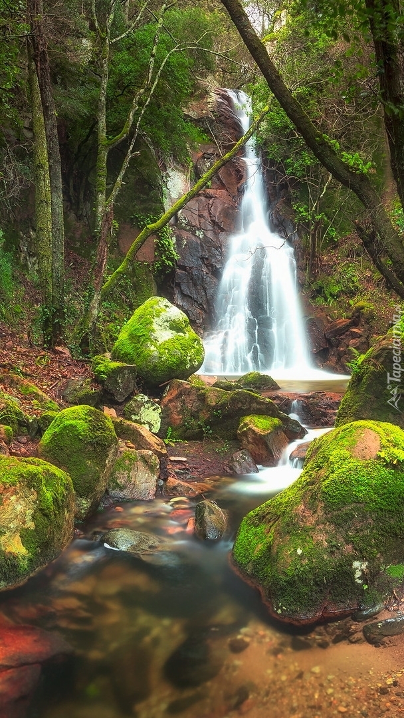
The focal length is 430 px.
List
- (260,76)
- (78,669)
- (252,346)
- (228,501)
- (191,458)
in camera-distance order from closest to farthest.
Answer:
1. (78,669)
2. (228,501)
3. (191,458)
4. (260,76)
5. (252,346)

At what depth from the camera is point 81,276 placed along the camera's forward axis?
1288 centimetres

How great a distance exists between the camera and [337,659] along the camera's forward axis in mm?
2678

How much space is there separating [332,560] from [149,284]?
12.8m

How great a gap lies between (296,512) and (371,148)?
23.5 ft

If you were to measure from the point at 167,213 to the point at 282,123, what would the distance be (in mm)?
7469

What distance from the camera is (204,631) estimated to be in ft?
10.7

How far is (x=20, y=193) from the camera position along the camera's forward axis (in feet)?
36.7

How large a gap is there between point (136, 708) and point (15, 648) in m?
0.91

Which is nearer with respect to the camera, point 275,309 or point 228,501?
point 228,501

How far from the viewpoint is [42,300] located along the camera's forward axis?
8.71m

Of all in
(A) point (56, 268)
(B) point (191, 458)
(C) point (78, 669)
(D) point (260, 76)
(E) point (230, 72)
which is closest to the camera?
(C) point (78, 669)

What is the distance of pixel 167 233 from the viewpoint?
621 inches

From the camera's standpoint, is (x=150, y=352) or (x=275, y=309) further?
(x=275, y=309)

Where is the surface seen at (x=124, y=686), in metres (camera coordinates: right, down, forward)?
(-0.49, 2.08, 2.75)

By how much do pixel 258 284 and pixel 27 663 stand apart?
1490 centimetres

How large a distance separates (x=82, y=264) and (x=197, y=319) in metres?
4.55

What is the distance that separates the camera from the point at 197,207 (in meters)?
17.5

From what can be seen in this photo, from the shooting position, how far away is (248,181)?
19.5 m

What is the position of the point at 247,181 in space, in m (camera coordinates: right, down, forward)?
(2.06, -8.04, 19.52)

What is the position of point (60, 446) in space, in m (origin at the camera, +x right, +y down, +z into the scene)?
(-1.57, 0.97, 4.81)

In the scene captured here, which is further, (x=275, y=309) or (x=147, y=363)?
(x=275, y=309)

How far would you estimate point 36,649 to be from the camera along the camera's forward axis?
2.93 m
